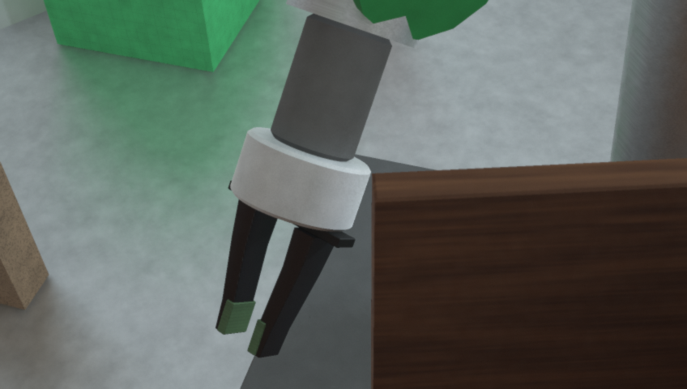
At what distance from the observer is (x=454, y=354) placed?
366 millimetres

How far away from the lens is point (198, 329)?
1914 millimetres

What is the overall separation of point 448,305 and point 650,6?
274mm

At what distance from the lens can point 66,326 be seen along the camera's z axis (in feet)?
6.323

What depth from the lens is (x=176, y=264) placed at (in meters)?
2.042

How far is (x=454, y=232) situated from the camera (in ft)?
1.012

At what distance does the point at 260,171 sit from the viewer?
493mm

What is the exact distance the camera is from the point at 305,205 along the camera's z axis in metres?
0.490

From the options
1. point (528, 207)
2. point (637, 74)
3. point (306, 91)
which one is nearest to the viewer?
point (528, 207)

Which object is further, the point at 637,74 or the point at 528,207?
the point at 637,74

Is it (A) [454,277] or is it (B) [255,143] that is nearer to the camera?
(A) [454,277]

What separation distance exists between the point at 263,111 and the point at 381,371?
6.820ft

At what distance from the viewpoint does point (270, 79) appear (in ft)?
8.234

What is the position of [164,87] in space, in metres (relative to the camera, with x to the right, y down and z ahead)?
(-0.516, -0.310, 2.497)

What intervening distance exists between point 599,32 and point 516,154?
0.618 m

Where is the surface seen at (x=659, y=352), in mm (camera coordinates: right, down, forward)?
(136, 68, 373)

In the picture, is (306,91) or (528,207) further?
(306,91)

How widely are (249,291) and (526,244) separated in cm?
27.1

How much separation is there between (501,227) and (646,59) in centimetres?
28.6

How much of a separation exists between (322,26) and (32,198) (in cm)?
188.5

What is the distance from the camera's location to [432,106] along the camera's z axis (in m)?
2.414

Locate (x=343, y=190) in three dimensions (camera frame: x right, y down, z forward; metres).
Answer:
(0.000, -0.003, 0.496)

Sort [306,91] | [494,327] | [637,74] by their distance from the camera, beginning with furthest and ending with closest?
[637,74]
[306,91]
[494,327]
